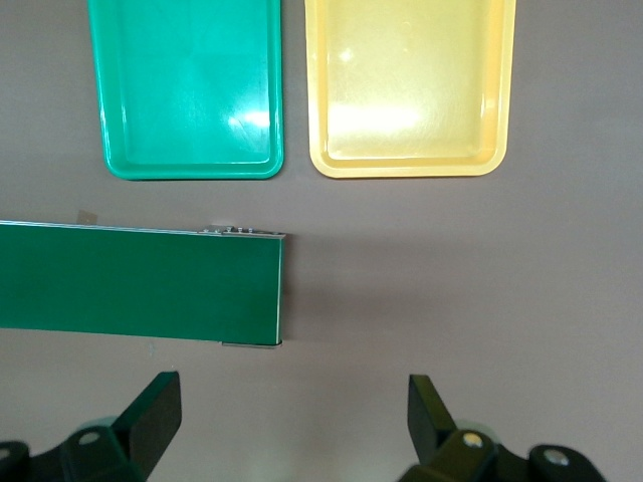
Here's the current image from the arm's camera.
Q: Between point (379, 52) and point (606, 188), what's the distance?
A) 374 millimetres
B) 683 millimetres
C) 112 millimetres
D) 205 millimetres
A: A)
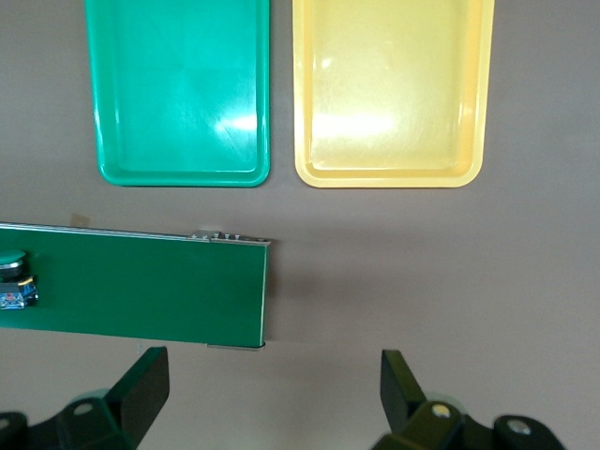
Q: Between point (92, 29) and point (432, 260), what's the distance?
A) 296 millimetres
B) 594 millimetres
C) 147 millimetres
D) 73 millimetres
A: B)
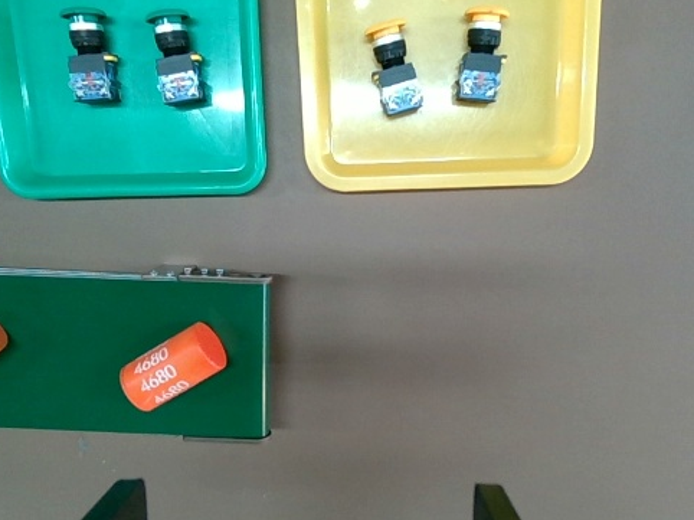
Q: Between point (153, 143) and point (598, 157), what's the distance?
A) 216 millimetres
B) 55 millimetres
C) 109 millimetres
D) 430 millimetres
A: D)
